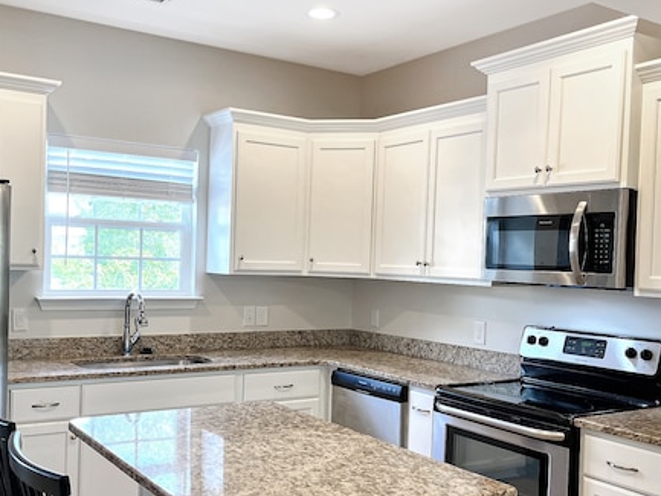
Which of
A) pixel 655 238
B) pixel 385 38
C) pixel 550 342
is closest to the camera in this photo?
pixel 655 238

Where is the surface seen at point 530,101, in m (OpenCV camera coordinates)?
(0.87, -0.64, 3.30)

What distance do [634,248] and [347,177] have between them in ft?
5.93

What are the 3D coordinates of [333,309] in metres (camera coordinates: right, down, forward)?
(0.02, 0.41, 4.84)

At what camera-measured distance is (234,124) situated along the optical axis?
13.5 feet

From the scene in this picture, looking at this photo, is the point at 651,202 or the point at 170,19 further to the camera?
the point at 170,19

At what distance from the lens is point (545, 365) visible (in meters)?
3.51

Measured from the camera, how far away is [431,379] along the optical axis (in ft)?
11.5

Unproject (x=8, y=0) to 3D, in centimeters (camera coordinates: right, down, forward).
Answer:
(-161, -124, 363)

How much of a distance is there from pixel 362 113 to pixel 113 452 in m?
3.46

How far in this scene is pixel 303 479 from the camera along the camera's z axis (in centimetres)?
175

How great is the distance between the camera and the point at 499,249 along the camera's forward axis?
3.43 metres

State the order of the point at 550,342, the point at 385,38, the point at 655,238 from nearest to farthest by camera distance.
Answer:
the point at 655,238
the point at 550,342
the point at 385,38

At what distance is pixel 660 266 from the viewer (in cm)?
288

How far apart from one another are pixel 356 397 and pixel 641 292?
154 cm

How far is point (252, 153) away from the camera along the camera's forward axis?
4154 mm

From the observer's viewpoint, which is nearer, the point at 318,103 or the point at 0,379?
the point at 0,379

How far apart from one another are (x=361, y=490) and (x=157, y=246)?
9.30 feet

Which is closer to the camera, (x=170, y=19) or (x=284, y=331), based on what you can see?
(x=170, y=19)

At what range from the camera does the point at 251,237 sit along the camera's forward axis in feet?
13.6

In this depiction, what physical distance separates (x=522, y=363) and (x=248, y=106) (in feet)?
7.28

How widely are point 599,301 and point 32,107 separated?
2.79 metres

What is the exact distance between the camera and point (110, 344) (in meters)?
3.98
